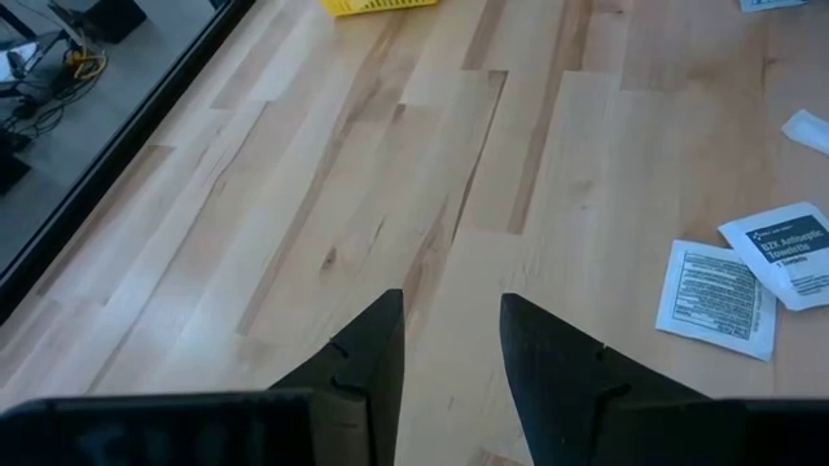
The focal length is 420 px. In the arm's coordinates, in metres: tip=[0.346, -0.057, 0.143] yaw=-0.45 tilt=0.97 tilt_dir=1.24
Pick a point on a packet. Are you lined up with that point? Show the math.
Packet: pixel (779, 238)
Where the gripper would land if lowered straight down: (487, 420)
Gap right in the picture: about 0.166 m
Gap up in the picture: about 0.080 m
Picture right, in the arm's axes = (cos(yaw), sin(yaw)) = (cos(-0.45), sin(-0.45)) = (0.900, -0.435)
Picture up, in the arm's axes = (-sin(yaw), cos(yaw)) = (0.435, 0.900)
Move = gap right * picture right + gap up * picture up = 0.166 * (0.900, -0.435) + 0.080 * (0.435, 0.900) = (0.184, 0.000) m
New position = tip + move = (0.346, -0.057) + (0.184, 0.000) = (0.530, -0.057) m
Length of the move = sqrt(0.184^2 + 0.000^2) = 0.184 m
Lined up (within 0.02 m)? 0.184 >= 0.02, so no
